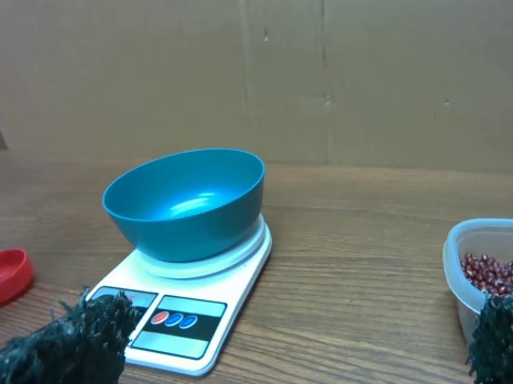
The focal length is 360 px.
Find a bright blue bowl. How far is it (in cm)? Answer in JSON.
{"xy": [182, 204], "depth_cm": 45.0}
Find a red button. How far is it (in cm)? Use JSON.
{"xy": [162, 316], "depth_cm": 31.8}
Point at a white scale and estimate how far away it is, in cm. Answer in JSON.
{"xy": [192, 295], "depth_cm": 33.6}
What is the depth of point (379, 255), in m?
0.40
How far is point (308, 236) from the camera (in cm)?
45.0
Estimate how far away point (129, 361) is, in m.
0.29
